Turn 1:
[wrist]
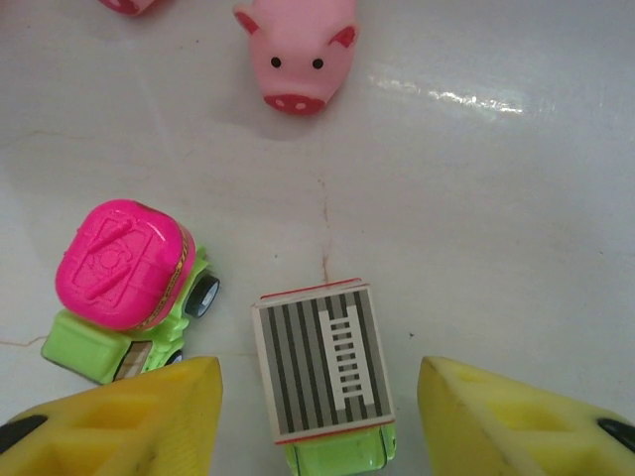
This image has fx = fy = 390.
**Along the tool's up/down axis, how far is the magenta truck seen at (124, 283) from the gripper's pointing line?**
The magenta truck seen at (124, 283) is 25 mm up.

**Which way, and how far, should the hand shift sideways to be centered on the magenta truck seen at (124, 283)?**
Maybe 43 mm to the left.

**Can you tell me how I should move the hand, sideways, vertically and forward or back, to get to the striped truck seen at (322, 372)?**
The move is 0 mm to the right, 10 mm up and 8 mm back.

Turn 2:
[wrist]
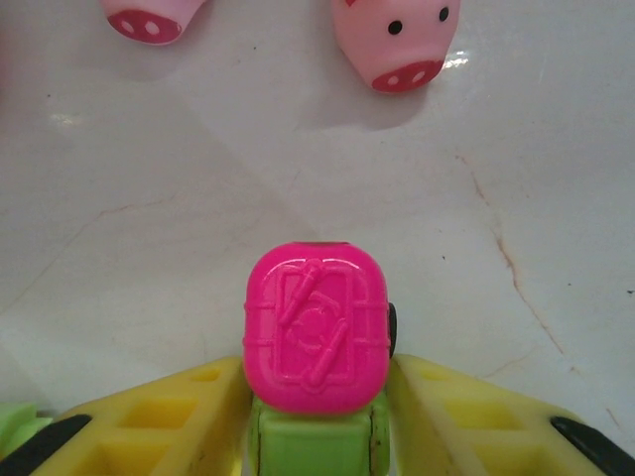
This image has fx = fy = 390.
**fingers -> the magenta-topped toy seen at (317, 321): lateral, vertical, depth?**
Estimate: 1 mm to the left, 31 mm up and 17 mm back.

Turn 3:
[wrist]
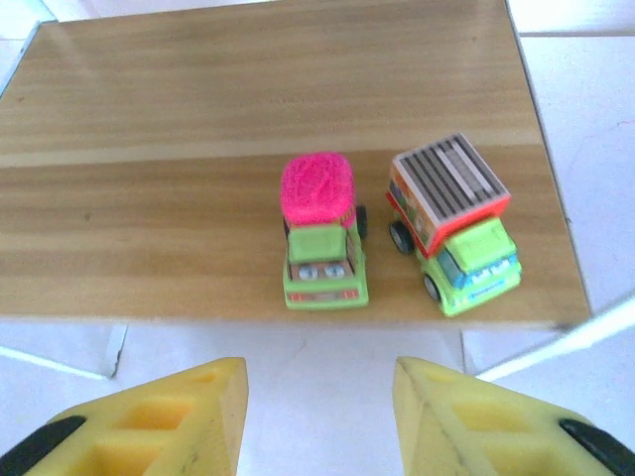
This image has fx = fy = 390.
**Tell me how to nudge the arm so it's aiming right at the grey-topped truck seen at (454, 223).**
Approximately 41 mm to the right and 23 mm up.

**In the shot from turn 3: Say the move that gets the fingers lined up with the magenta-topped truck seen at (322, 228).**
You'd go 1 mm to the right and 18 mm up.

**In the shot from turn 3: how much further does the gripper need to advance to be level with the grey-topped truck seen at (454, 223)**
About 40 mm, forward only.

